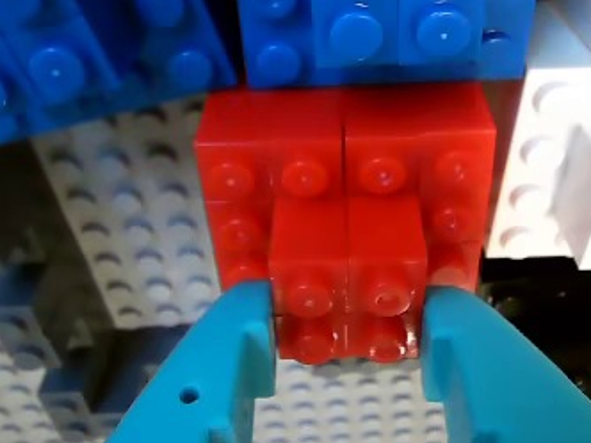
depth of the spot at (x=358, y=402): 14.9 centimetres
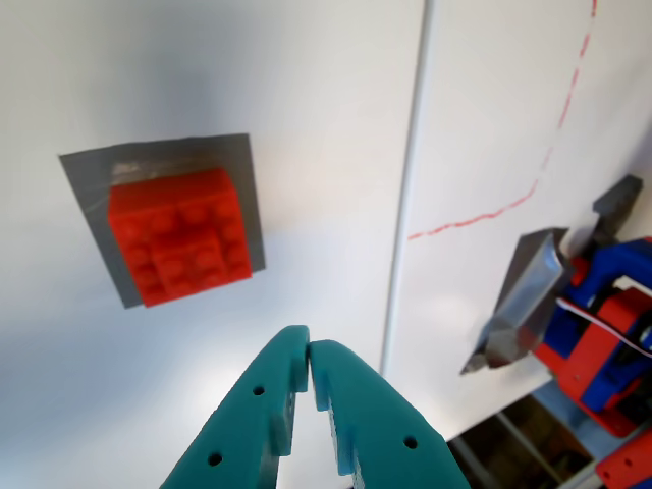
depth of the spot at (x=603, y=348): 20.3 centimetres
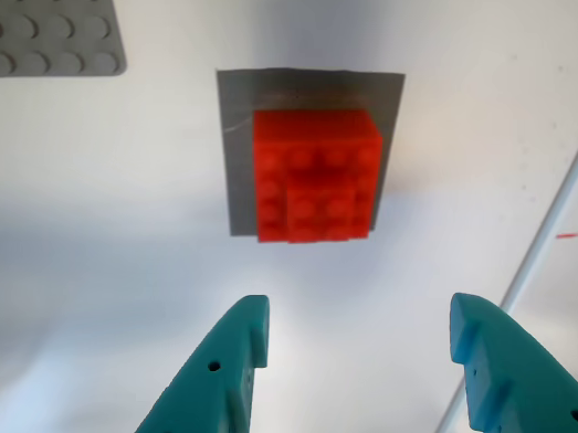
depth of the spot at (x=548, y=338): 17.0 centimetres
